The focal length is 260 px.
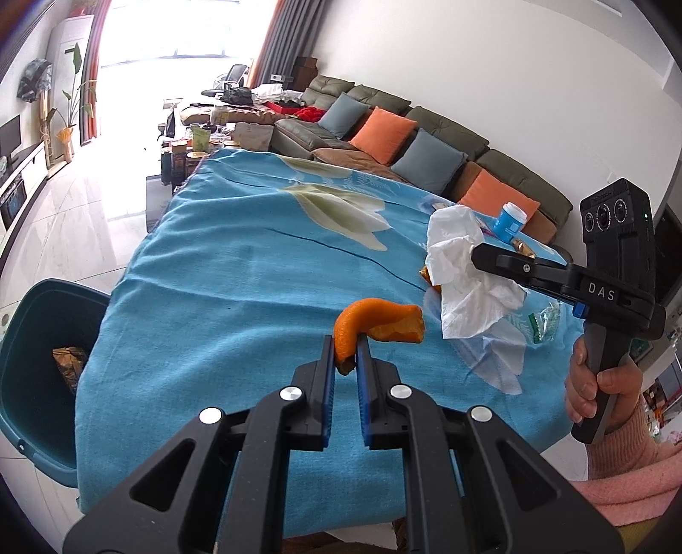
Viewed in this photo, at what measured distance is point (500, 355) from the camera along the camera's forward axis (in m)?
0.22

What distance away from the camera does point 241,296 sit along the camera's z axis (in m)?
0.18

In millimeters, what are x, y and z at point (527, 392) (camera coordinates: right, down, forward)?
(181, 116, 194)

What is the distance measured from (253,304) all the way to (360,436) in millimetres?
111

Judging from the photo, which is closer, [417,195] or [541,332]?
[541,332]

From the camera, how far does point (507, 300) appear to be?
0.619ft

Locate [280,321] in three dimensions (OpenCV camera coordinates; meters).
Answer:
(-0.043, 0.031, 0.172)

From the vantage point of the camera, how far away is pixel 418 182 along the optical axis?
1.57 metres

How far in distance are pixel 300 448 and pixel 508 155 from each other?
1.98 metres

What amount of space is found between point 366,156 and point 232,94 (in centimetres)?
173.3

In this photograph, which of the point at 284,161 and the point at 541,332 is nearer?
the point at 541,332

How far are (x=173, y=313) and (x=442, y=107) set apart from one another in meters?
2.26

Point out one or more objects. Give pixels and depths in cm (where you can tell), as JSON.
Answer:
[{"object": "curled orange peel strip", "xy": [375, 324], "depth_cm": 13.7}, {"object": "dark teal plastic bin", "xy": [26, 341]}, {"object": "blue flower-print tablecloth", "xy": [239, 298], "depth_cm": 17.4}]

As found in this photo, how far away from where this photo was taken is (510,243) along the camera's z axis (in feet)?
1.61

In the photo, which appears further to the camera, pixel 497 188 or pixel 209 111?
pixel 209 111

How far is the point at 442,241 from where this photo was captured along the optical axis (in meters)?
0.20

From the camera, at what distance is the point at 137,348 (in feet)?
0.40

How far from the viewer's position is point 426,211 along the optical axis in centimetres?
42.1
